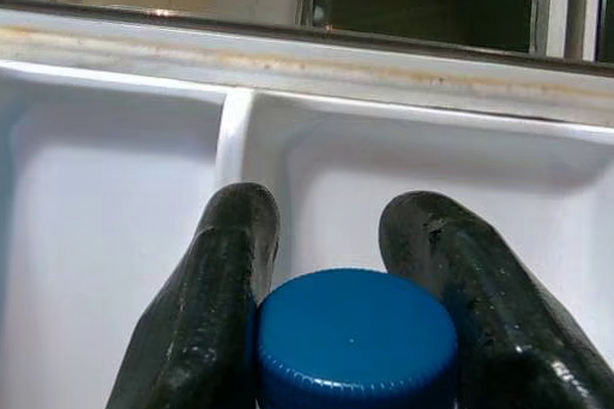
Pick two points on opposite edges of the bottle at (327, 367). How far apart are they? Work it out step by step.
True size: about 2.5 cm
Edges: (258, 367), (456, 367)
Apparent size = 456 - 258 = 198 px
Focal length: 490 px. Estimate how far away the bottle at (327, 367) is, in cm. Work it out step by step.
Distance from the camera = focal length * true size / apparent size = 490 * 2.5 / 198 = 6.2 cm
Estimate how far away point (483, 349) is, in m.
0.060
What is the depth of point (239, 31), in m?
0.228
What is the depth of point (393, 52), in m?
0.228
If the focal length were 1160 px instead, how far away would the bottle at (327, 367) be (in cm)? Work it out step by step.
Distance from the camera = focal length * true size / apparent size = 1160 * 2.5 / 198 = 14.6 cm
